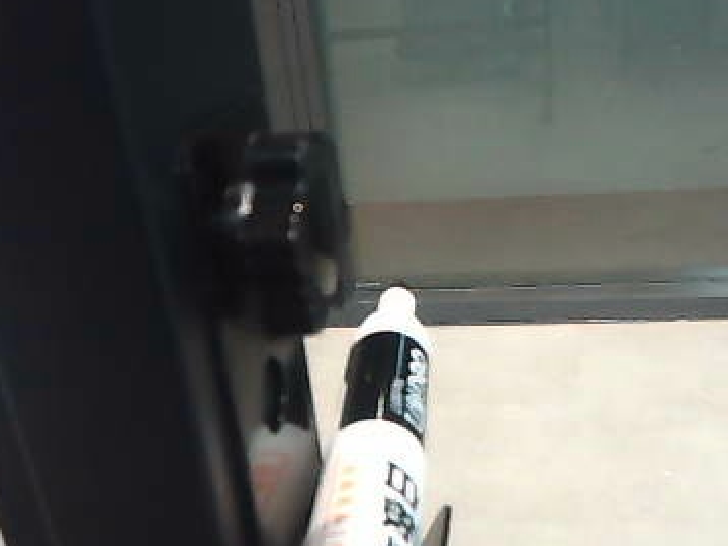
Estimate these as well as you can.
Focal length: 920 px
the spot at (710, 239) depth (from camera)	177 cm
nearer item, the spot at (678, 308) vs the spot at (13, 217)	The spot at (13, 217)
the spot at (13, 217) / the spot at (492, 197) distance	173 cm
the spot at (367, 520) depth estimate	12 cm
the spot at (508, 427) range from camera	157 cm
greater camera distance (the spot at (492, 197), the spot at (108, 128))	The spot at (492, 197)
